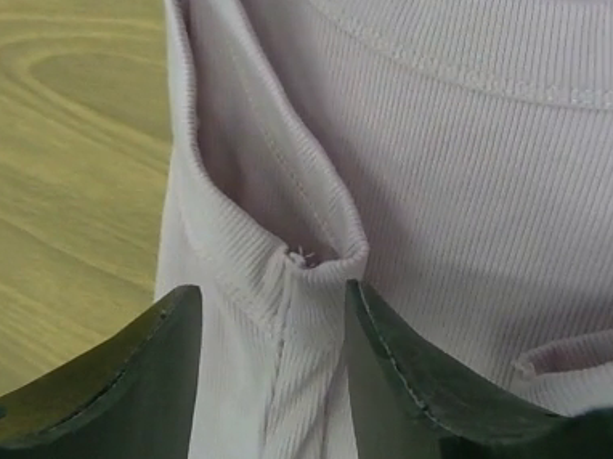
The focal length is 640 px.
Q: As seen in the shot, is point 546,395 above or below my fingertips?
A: Below
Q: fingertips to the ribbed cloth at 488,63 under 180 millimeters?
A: Yes
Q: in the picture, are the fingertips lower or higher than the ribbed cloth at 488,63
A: Lower
